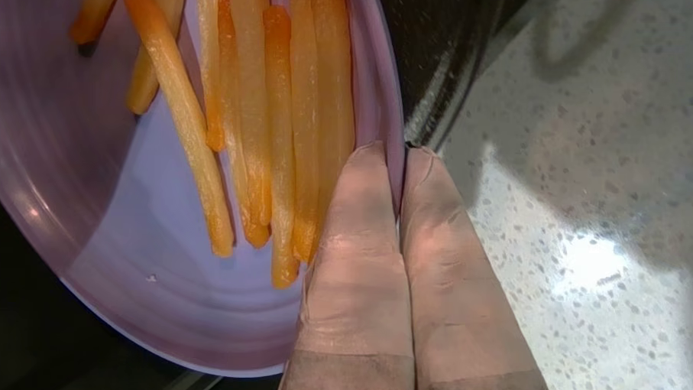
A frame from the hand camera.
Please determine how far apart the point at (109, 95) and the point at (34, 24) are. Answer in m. 0.035
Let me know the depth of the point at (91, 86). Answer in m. 0.188
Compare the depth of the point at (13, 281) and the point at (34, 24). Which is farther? point at (13, 281)
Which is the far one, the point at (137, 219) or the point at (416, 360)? point at (137, 219)
